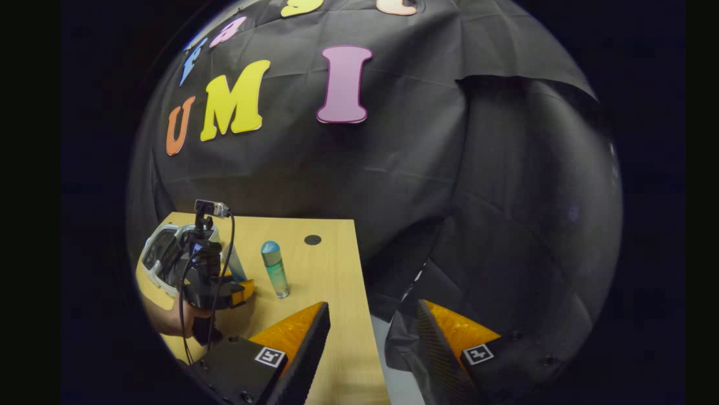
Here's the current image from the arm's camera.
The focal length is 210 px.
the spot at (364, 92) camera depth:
672 millimetres
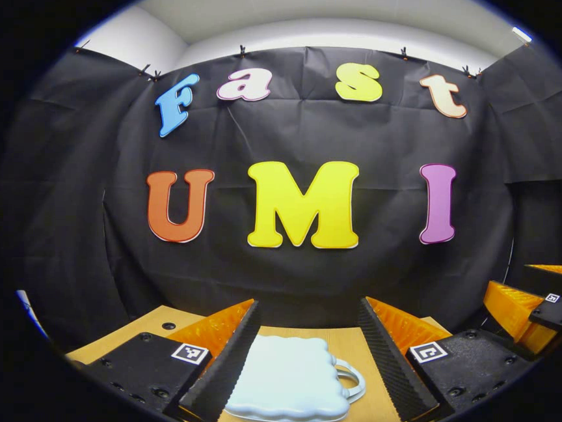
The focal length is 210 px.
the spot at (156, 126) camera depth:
693 millimetres
